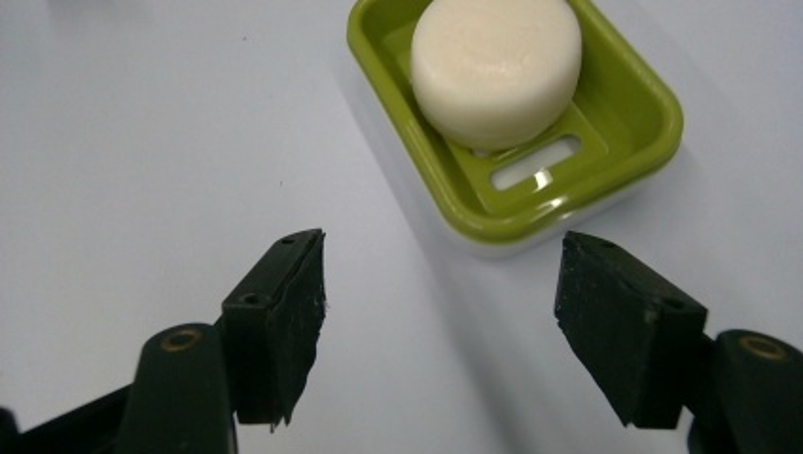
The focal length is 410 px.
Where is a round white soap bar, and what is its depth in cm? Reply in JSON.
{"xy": [495, 65], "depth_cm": 14.5}
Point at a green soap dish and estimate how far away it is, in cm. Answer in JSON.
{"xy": [625, 142], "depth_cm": 16.4}
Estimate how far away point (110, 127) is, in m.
0.228
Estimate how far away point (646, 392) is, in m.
0.070
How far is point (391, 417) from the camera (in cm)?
16.0
